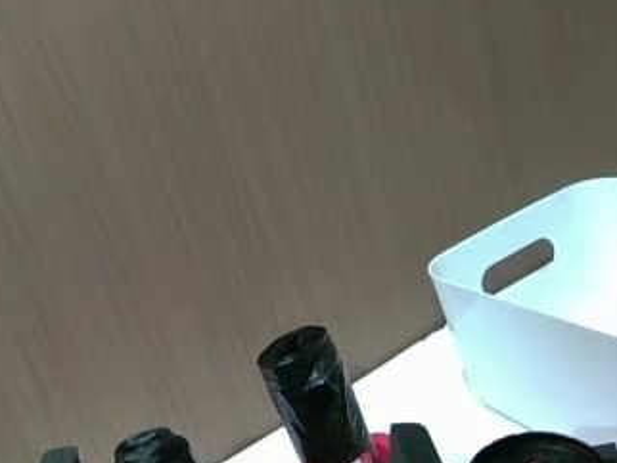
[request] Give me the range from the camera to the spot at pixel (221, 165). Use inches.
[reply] Approximately 22.8 in
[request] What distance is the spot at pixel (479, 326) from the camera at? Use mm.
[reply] Approximately 547 mm
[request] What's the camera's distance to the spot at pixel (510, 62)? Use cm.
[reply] Approximately 73.0 cm
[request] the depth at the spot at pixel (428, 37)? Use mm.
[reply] Approximately 672 mm
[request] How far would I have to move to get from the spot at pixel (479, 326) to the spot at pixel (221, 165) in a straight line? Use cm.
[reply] Approximately 22.1 cm
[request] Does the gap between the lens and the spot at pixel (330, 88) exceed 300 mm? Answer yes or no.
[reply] Yes
